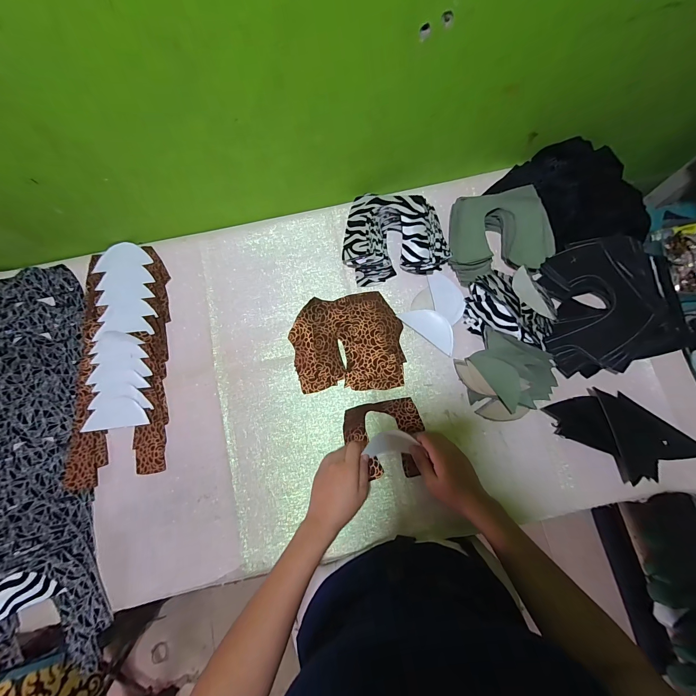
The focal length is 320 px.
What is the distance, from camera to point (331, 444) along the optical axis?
0.525 meters

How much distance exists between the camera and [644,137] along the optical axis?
0.637m

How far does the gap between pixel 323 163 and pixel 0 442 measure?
70.2 centimetres

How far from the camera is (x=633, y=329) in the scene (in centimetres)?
51.7

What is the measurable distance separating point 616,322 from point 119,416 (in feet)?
2.747

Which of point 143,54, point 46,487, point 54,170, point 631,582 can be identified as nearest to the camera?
point 143,54

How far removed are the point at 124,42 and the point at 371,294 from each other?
1.395 ft

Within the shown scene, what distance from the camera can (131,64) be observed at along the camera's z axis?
1.127ft

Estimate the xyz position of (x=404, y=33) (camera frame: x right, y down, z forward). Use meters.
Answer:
(0.066, -0.368, 0.375)

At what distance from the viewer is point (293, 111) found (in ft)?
1.402

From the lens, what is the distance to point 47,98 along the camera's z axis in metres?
0.358

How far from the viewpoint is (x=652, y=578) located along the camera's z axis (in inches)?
34.77

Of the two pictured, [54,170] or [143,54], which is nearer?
[143,54]

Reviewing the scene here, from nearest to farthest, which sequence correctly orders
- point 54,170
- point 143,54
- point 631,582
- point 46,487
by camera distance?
1. point 143,54
2. point 54,170
3. point 46,487
4. point 631,582

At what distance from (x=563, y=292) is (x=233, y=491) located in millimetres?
650

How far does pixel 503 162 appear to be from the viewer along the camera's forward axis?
60.1cm

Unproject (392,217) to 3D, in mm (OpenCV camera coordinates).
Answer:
(84, -244, 600)

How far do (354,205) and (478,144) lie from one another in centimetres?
24.3

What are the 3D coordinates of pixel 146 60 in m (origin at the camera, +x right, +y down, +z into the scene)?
(-0.215, -0.308, 0.343)

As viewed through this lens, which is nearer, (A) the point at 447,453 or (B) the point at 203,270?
(A) the point at 447,453

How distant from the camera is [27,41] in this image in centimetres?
30.9

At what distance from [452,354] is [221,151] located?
18.60 inches

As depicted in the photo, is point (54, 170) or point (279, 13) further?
point (54, 170)
